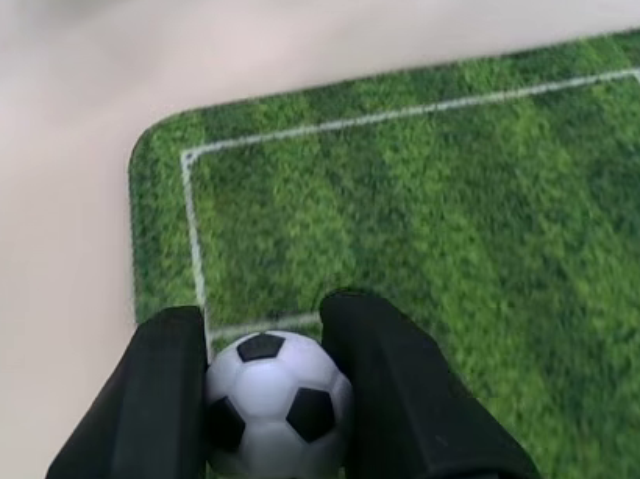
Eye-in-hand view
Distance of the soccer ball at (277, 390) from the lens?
0.077 metres
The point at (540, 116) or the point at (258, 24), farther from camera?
The point at (258, 24)
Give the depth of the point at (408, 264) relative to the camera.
0.132 metres
